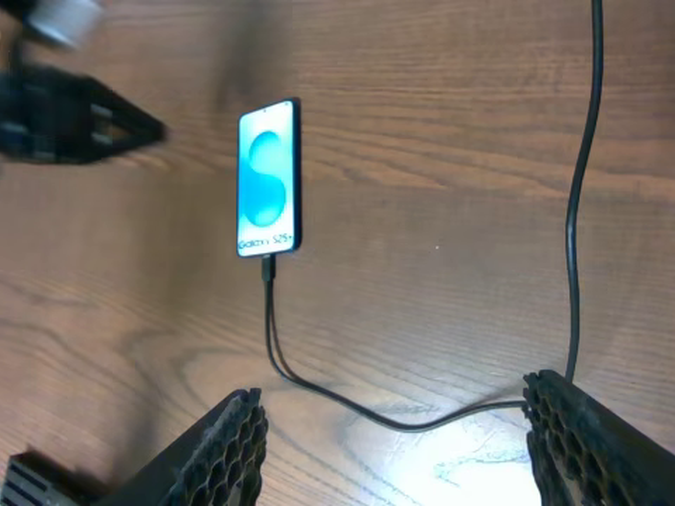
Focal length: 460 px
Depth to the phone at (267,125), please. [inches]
Its depth is about 18.5 inches.
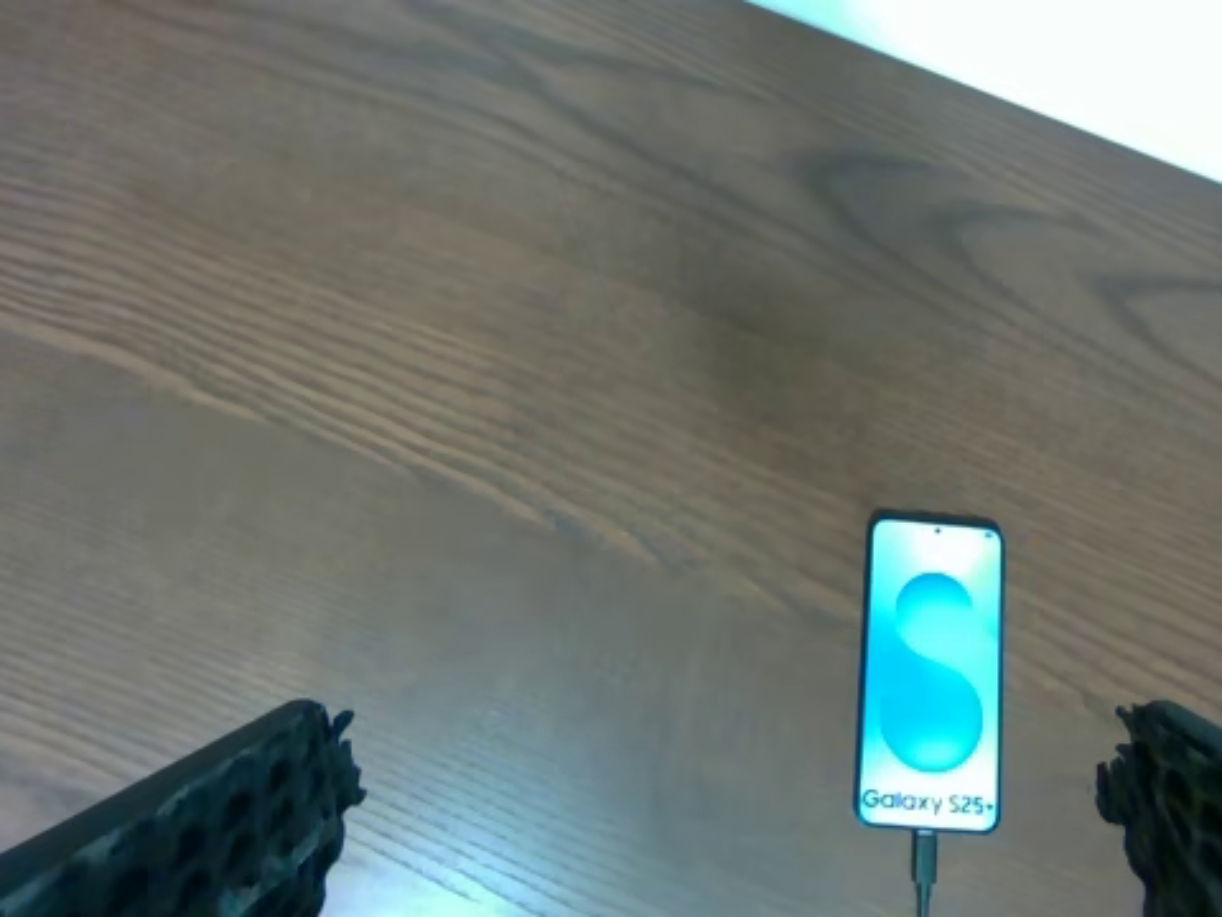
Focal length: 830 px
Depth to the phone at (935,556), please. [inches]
Its depth is about 17.6 inches.
